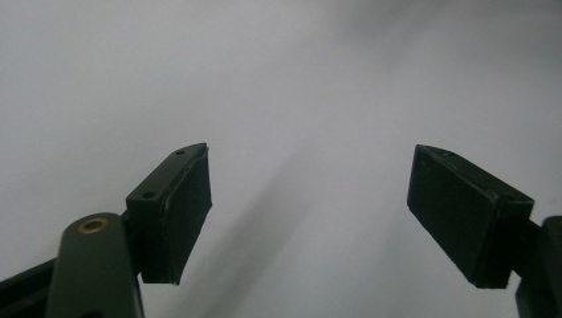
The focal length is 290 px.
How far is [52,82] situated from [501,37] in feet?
1.163

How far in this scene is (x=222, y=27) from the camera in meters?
0.214

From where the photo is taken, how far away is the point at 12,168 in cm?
14.4

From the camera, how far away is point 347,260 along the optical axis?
14.8 centimetres

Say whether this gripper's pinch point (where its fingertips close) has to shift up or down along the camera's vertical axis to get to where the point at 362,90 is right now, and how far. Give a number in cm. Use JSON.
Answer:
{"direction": "up", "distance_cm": 5.1}

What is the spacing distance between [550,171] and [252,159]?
203 mm

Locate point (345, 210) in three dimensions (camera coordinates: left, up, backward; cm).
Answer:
(-3.6, -2.8, -16.0)

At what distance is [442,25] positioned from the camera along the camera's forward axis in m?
0.255

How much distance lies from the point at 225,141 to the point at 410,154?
0.383ft

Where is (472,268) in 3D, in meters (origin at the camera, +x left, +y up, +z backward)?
(-0.049, -0.028, -0.073)

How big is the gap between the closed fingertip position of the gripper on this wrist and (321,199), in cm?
5.5

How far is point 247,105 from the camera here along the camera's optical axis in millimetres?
184

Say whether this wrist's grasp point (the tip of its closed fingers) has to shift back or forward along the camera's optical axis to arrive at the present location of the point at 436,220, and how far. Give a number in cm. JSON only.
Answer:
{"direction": "back", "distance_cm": 2.5}

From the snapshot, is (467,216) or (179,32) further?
(179,32)

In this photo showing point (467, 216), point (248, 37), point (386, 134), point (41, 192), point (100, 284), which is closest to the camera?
point (100, 284)

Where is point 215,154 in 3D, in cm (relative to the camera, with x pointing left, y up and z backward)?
(3.7, 0.3, -16.4)

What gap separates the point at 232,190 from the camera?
0.511ft

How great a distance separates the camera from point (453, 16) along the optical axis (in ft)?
0.865

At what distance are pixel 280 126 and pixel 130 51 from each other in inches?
4.46

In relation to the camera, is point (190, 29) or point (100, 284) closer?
point (100, 284)

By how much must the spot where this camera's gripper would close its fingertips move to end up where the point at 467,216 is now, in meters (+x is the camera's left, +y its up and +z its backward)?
(-0.039, -0.013, 0.037)

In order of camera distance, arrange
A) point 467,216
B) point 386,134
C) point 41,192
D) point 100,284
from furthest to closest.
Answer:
point 386,134, point 41,192, point 467,216, point 100,284

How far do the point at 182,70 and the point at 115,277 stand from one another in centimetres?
16.2

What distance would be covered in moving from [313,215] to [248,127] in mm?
65

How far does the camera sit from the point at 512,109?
0.717 ft

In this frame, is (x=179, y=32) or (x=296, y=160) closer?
(x=296, y=160)

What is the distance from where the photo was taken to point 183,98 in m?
0.179
